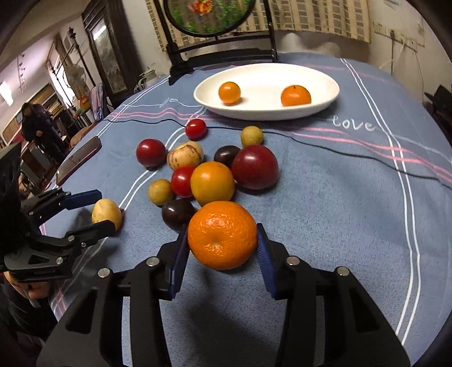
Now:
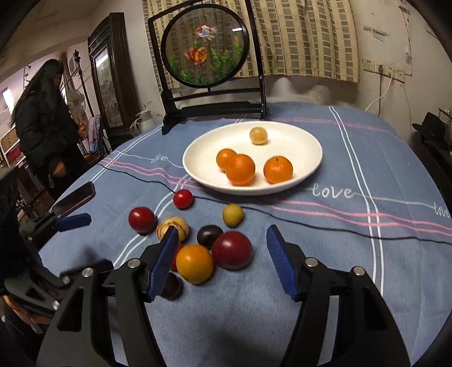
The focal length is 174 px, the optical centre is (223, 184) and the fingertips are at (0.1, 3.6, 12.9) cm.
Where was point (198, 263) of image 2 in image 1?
[217, 179]
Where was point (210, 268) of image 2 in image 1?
[231, 187]
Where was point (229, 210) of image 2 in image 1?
[248, 131]
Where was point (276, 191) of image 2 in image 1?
[296, 117]
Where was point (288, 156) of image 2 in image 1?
[305, 86]
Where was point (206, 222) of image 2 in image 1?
[222, 148]
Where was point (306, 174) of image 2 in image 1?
[325, 102]
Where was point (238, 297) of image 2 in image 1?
[265, 224]
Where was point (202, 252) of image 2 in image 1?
[221, 167]
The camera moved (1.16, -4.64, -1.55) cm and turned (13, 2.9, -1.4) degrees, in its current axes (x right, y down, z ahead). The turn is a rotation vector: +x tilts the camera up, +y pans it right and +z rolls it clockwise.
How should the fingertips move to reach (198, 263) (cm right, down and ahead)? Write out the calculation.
In image 1: (217, 179)
Lens distortion: too large to triangulate
Depth by eye ≈ 14.7 cm
Right of the camera ≈ -2.3 cm
Down from the camera ≈ 7.2 cm
From the fingertips = (right, down, depth) - fingertips = (-2.3, 7.2, 14.7) - (0.1, 3.6, 12.9) = (-2.4, 3.6, 1.8) cm
Between the fingers? no
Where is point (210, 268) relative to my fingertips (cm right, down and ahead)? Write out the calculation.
In image 1: (231, 187)
Lens distortion: too large to triangulate
Depth by eye ≈ 15.3 cm
Right of the camera ≈ -1.3 cm
Down from the camera ≈ 8.1 cm
From the fingertips = (right, down, depth) - fingertips = (-1.3, 8.1, 15.3) - (0.1, 3.6, 12.9) = (-1.4, 4.5, 2.4) cm
Between the fingers? no
